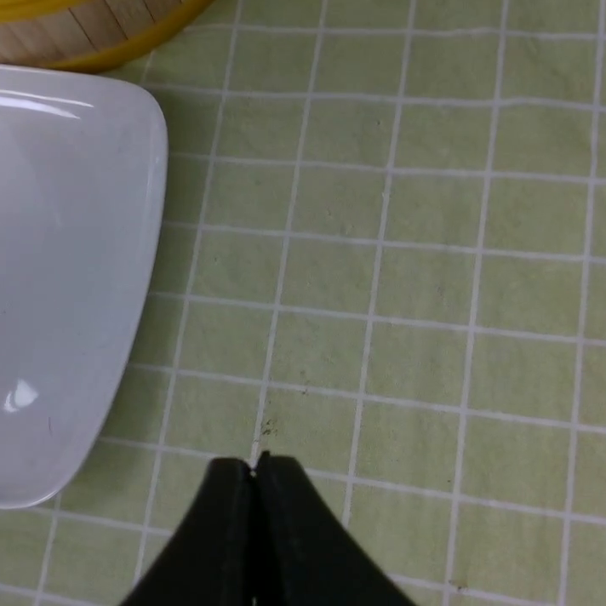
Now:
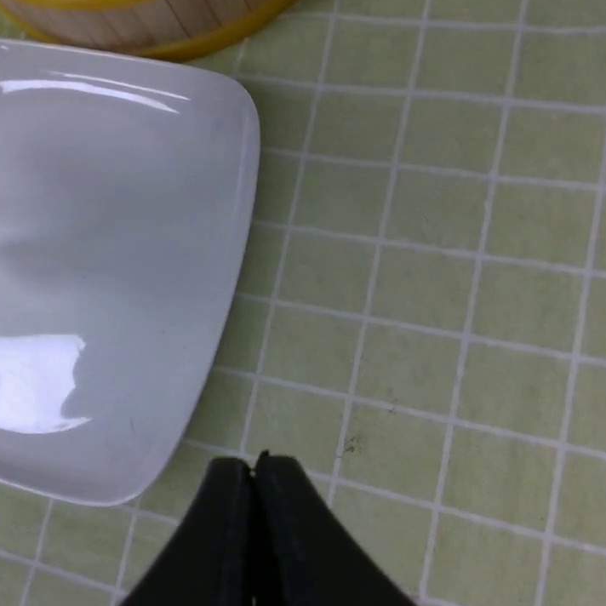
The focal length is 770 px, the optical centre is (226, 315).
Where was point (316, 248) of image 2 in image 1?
[226, 244]
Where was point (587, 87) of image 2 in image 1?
[468, 83]
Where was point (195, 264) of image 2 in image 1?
[109, 264]
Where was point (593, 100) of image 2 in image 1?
[474, 95]
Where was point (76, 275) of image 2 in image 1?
out of view
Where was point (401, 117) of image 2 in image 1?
[300, 117]
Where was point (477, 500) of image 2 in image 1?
[391, 472]
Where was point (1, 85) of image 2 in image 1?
out of view
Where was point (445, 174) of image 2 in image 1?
[344, 168]
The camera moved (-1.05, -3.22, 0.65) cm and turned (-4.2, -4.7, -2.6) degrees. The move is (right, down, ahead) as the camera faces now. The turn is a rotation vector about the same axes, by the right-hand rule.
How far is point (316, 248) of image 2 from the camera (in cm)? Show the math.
Same point in image 1: (226, 244)
Lens distortion: small
Corrected for the turn = (226, 244) rotated by (4.2, 4.7, 2.6) degrees = (294, 188)
Parallax in y = 188 - 248 = -60 px
Pixels from centre = 188 - 315 = -127 px
Depth = (focal length * move down - pixels from centre * move ahead) / parallax = (770 * (-3.22) - (-127) * 0.65) / (-60) = (-2479.4 - (-82.55)) / (-60) = -2396.85 / (-60) = 39.9 cm
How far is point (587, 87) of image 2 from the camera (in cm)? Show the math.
Same point in image 1: (468, 83)
Lens distortion: small
Corrected for the turn = (468, 83) rotated by (4.2, 4.7, 2.6) degrees = (559, 25)
Parallax in y = 25 - 87 = -62 px
Pixels from centre = 25 - 315 = -290 px
Depth = (focal length * move down - pixels from centre * move ahead) / parallax = (770 * (-3.22) - (-290) * 0.65) / (-62) = (-2479.4 - (-188.5)) / (-62) = -2290.9 / (-62) = 37.0 cm
